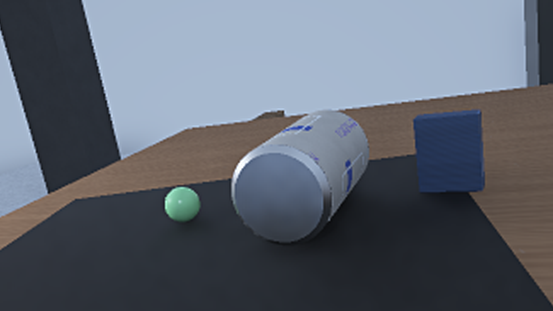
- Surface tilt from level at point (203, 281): 0°
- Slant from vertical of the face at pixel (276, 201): 0°
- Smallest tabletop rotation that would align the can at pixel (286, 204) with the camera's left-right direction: 70°
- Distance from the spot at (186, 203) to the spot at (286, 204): 113 millimetres
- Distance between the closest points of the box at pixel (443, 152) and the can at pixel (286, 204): 37 millimetres
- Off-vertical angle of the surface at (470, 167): 0°
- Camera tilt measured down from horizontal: 12°
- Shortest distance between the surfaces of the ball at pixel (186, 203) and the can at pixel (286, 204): 60 millimetres
